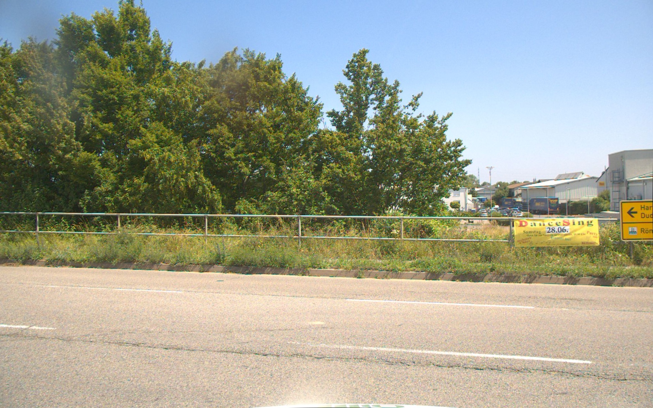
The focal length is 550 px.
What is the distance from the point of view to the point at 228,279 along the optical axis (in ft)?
38.7

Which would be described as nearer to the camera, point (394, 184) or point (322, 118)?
point (322, 118)

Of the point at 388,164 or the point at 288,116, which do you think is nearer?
the point at 388,164

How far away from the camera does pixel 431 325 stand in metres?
6.99

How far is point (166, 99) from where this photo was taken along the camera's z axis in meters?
20.1

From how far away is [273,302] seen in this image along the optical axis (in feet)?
28.7

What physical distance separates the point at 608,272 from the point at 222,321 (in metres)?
8.55

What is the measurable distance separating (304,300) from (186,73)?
14.2m

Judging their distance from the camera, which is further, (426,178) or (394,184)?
(394,184)

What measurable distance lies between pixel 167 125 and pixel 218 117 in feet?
9.37

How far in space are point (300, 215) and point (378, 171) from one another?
9.43ft

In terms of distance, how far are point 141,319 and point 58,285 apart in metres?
4.10

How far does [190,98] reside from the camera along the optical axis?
64.5 ft

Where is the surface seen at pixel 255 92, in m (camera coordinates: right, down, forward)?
(-2.74, -3.69, 19.72)

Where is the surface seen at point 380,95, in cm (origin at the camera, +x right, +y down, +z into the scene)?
(186, -385, 2106)

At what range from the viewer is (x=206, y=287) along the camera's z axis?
1047 cm

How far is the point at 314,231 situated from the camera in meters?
17.1

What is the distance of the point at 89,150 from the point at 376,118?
35.3ft

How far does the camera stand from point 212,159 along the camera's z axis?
21.7 meters

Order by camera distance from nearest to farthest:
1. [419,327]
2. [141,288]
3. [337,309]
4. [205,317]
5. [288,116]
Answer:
[419,327], [205,317], [337,309], [141,288], [288,116]

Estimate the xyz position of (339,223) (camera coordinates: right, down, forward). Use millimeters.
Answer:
(245, 693, 17120)

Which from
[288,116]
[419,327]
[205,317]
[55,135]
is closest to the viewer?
[419,327]

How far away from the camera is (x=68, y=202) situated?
19.6 meters
